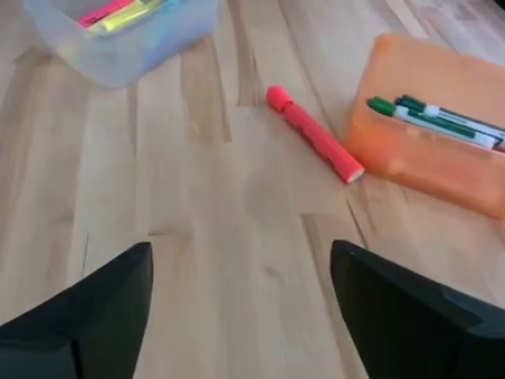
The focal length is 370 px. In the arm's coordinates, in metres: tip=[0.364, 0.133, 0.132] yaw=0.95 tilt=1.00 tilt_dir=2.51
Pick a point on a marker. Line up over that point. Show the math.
Marker: at (349, 168)
Spot straight below the gripper: (227, 367)
Error right in the picture: about 0.106 m
Error up in the picture: about 0.157 m
Picture right, in the arm's axes = (cos(yaw), sin(yaw)) = (cos(0.95), sin(0.95)) = (0.582, 0.813)
Picture up, in the arm's axes = (-sin(yaw), cos(yaw)) = (-0.813, 0.582)
Move = error right * picture right + error up * picture up = 0.106 * (0.582, 0.813) + 0.157 * (-0.813, 0.582) = (-0.066, 0.178) m
Target = tip + move = (0.364, 0.133) + (-0.066, 0.178) = (0.298, 0.311) m
Length of the move = sqrt((-0.066)^2 + 0.178^2) = 0.190 m
Lined up before the move (within 0.02 m)? 0.190 >= 0.02, so no
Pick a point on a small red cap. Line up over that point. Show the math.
Small red cap: at (279, 100)
Spot straight below the gripper: (227, 367)
Error right in the picture: about 0.054 m
Error up in the picture: about 0.240 m
Picture right, in the arm's axes = (cos(yaw), sin(yaw)) = (cos(0.95), sin(0.95)) = (0.582, 0.813)
Picture up, in the arm's axes = (-sin(yaw), cos(yaw)) = (-0.813, 0.582)
Move = error right * picture right + error up * picture up = 0.054 * (0.582, 0.813) + 0.240 * (-0.813, 0.582) = (-0.164, 0.184) m
Target = tip + move = (0.364, 0.133) + (-0.164, 0.184) = (0.200, 0.317) m
Length of the move = sqrt((-0.164)^2 + 0.184^2) = 0.246 m
Lined up before the move (within 0.02 m)? 0.246 >= 0.02, so no
